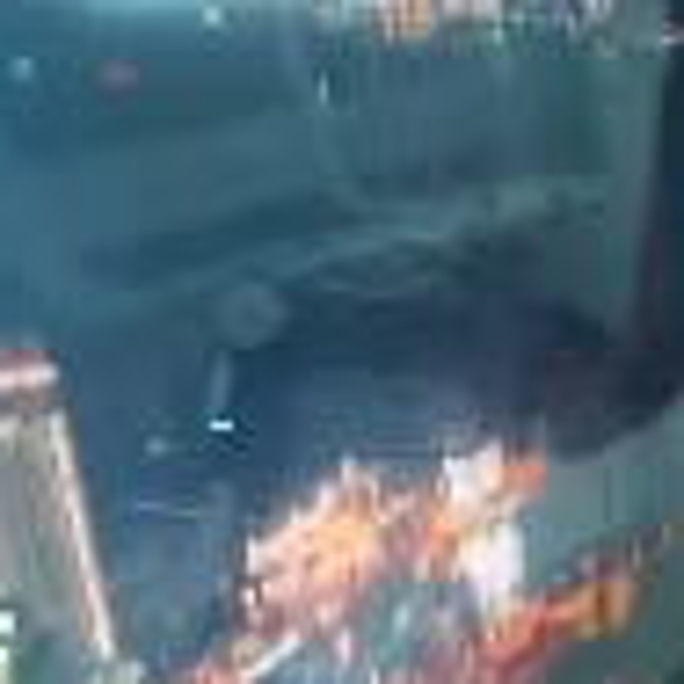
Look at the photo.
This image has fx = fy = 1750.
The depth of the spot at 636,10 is 73 cm.
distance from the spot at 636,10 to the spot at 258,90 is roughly 25 cm
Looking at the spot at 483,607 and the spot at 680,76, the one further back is the spot at 680,76.
